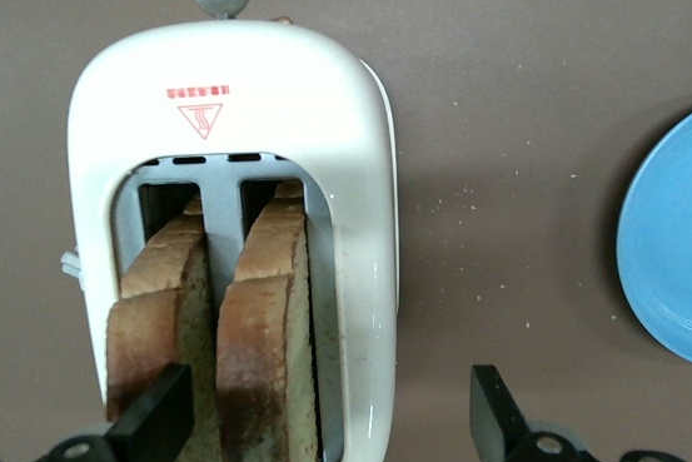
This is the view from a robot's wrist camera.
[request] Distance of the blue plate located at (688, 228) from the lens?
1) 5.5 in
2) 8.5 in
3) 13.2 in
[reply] 3)
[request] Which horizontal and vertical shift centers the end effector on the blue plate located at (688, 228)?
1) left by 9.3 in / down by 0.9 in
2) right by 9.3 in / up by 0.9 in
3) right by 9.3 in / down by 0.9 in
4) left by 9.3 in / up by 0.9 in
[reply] 2)
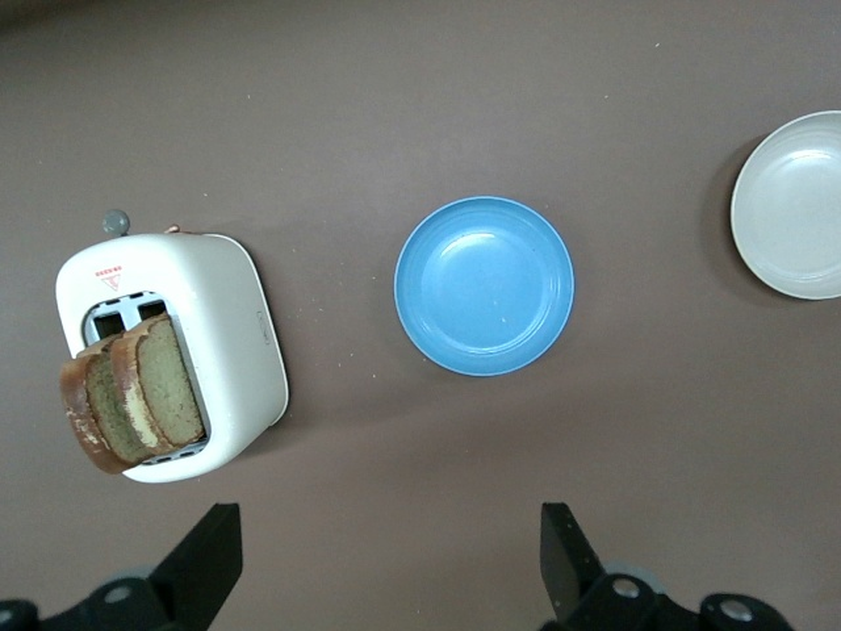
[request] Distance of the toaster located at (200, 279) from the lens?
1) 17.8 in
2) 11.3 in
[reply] 1)
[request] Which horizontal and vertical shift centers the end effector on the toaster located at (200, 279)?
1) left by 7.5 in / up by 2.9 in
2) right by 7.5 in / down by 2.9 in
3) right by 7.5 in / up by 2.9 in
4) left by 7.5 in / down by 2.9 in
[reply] 1)
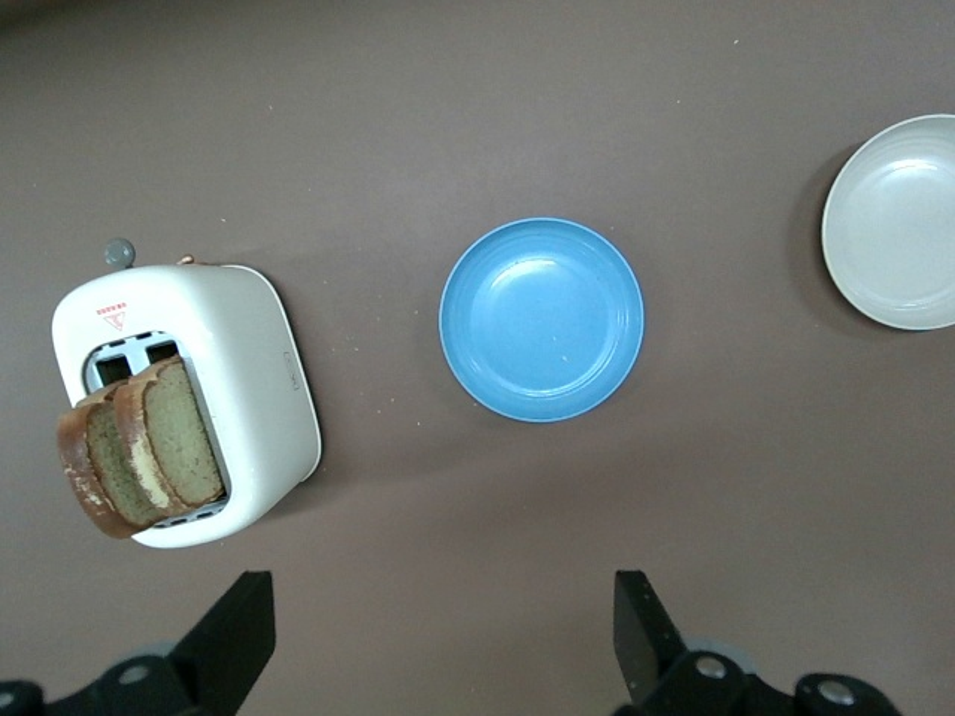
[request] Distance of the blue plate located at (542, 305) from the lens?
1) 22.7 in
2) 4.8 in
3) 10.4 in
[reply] 1)
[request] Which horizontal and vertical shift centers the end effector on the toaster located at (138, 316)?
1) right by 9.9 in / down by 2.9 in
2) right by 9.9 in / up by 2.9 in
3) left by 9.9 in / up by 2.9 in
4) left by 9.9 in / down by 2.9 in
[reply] 3)
